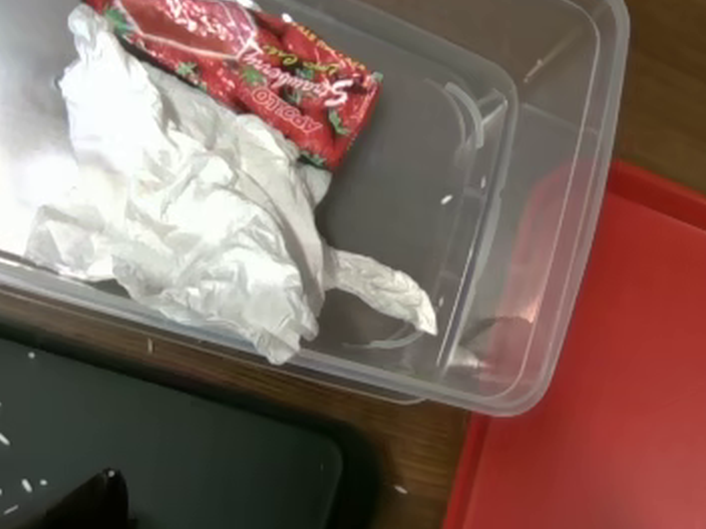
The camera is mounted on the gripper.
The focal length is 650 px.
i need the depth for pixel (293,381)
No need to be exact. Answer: 32 cm
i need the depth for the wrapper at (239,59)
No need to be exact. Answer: 32 cm
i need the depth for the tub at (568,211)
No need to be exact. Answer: 25 cm
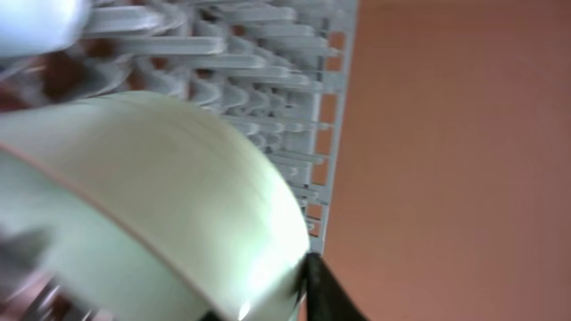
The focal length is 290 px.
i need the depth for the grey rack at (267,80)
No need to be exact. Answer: 38 cm
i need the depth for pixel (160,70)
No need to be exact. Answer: 24 cm
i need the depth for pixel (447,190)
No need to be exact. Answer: 50 cm
